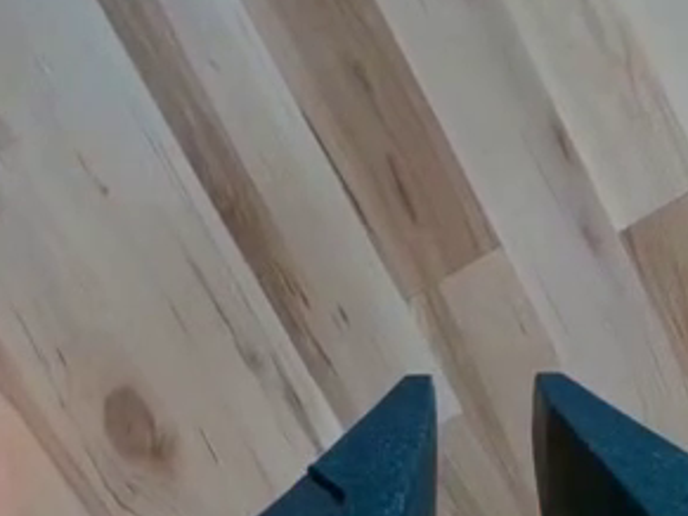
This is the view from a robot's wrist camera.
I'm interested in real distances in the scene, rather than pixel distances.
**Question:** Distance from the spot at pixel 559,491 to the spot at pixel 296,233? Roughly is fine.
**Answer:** about 21 centimeters

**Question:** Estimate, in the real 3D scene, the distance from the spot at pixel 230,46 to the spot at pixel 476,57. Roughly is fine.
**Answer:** about 9 centimeters

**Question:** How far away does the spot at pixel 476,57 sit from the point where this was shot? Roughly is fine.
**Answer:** about 29 centimeters

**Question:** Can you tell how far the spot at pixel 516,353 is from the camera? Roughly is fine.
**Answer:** about 30 centimeters

